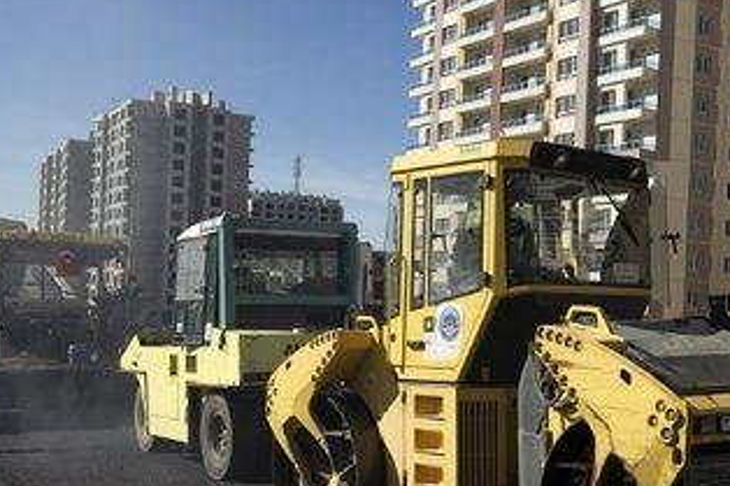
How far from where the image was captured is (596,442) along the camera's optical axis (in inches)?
207

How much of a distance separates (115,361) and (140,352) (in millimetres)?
4629

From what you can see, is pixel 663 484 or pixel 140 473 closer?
pixel 663 484

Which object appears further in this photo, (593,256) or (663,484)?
(593,256)

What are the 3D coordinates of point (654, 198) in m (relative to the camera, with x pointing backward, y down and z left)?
(-7.17, -0.32, -2.05)

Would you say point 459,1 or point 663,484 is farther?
point 459,1

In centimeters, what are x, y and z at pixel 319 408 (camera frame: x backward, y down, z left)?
(-778, 123, 33)

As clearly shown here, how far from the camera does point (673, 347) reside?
5457mm

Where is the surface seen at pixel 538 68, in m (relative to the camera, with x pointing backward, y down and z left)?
(-67.84, -11.52, -11.46)

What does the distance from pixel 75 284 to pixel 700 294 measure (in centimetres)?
5221

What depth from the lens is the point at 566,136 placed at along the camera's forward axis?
63812 millimetres

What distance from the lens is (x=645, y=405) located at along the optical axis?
489cm

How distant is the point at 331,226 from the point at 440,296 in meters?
6.09

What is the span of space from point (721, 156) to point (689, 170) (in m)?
3.21

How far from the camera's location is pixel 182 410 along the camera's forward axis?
1189 centimetres

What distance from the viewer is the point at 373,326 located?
7.55 meters

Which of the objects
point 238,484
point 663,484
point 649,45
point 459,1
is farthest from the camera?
point 459,1

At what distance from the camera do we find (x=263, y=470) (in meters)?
10.9

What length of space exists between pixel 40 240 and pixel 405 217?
499 inches

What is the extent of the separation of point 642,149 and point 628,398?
57.0 m

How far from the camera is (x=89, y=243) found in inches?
743

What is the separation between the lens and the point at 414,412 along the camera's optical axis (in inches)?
268

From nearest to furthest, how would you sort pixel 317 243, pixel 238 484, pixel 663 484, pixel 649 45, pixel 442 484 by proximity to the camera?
pixel 663 484 → pixel 442 484 → pixel 238 484 → pixel 317 243 → pixel 649 45
